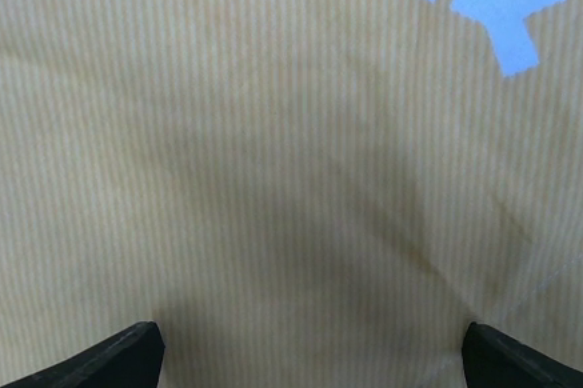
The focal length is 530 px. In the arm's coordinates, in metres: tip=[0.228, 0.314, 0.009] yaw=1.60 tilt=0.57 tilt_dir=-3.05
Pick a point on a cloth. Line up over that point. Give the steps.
Cloth: at (311, 156)
Spot straight below the gripper: (309, 334)
Gap right in the picture ≈ 0.001 m
Gap up in the picture ≈ 0.050 m
Picture right, in the arm's axes = (cos(yaw), sin(yaw)) = (cos(1.60), sin(1.60)) = (-0.029, 1.000)
Picture up, in the arm's axes = (-sin(yaw), cos(yaw)) = (-1.000, -0.029)
Move = gap right * picture right + gap up * picture up = 0.001 * (-0.029, 1.000) + 0.050 * (-1.000, -0.029) = (-0.050, 0.000) m
Target = tip + move = (0.228, 0.314) + (-0.050, 0.000) = (0.178, 0.314) m
Distance to move = sqrt((-0.050)^2 + 0.000^2) = 0.050 m
Already lined up (within 0.02 m)? 0.050 >= 0.02, so no
